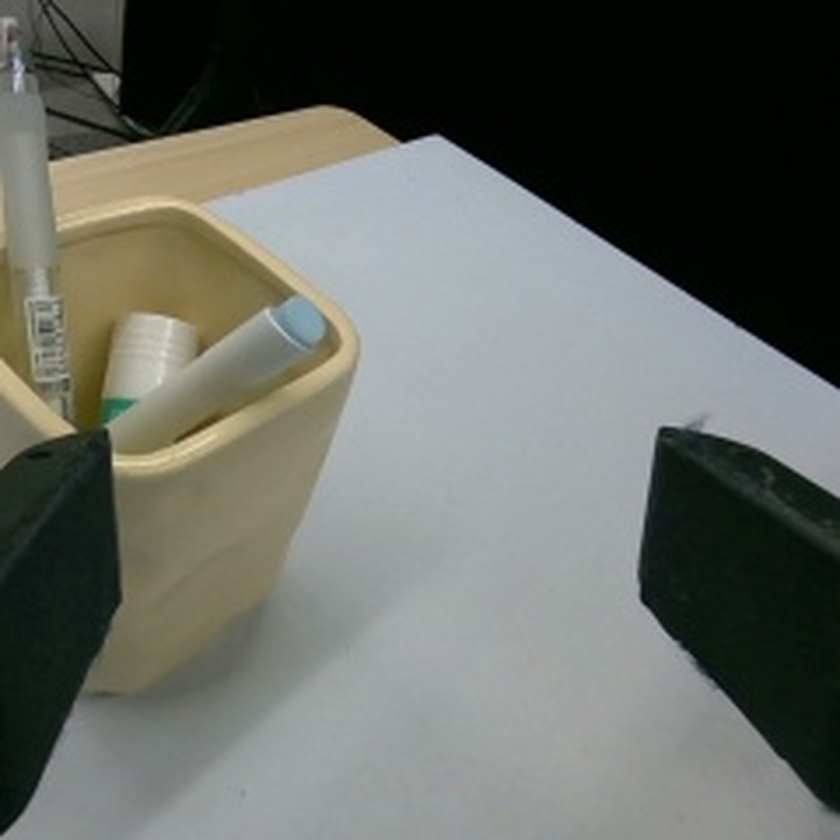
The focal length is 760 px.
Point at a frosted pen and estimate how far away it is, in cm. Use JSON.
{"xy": [281, 330], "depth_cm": 15.1}
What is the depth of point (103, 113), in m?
1.80
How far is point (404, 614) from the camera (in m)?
0.27
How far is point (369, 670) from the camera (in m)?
0.25
